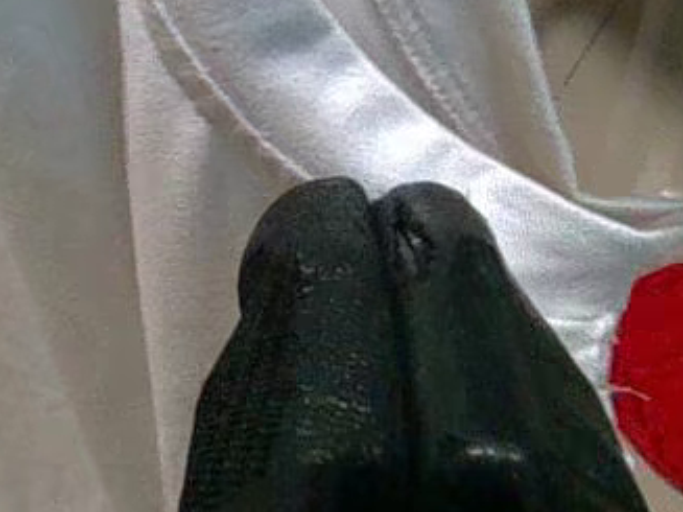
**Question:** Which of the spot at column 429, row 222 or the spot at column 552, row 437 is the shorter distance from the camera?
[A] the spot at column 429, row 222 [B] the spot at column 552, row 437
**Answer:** [B]

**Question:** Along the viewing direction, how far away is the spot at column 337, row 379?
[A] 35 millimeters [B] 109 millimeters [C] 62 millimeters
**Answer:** [C]

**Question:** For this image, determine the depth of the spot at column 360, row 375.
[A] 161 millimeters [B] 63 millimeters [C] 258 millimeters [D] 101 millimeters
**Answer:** [B]

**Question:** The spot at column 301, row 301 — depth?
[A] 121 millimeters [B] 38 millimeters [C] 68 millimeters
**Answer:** [C]

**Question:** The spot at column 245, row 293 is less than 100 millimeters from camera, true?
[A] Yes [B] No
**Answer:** [A]

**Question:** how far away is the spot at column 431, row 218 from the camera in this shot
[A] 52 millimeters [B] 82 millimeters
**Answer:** [B]

